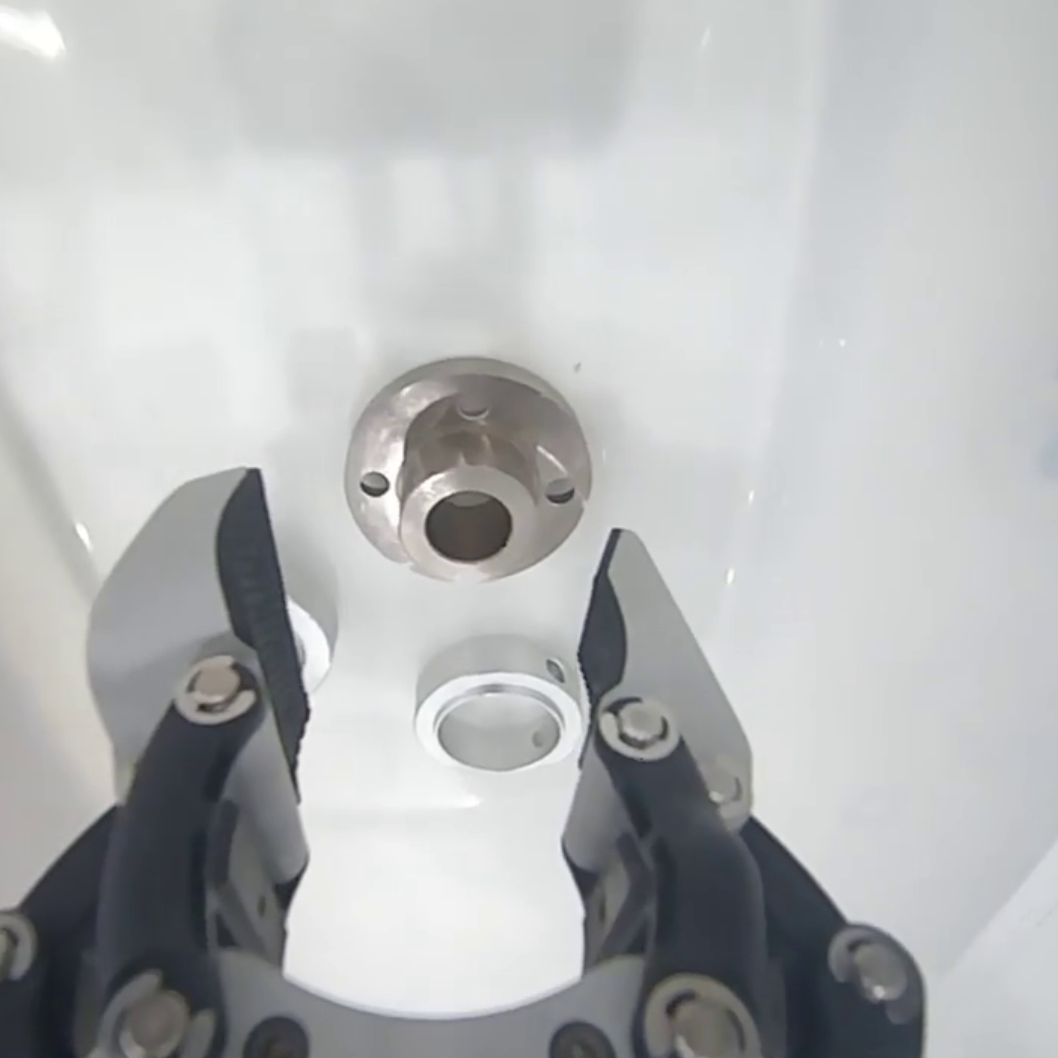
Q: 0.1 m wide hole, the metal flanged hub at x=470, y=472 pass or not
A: yes
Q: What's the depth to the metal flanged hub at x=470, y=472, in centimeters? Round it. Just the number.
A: 15
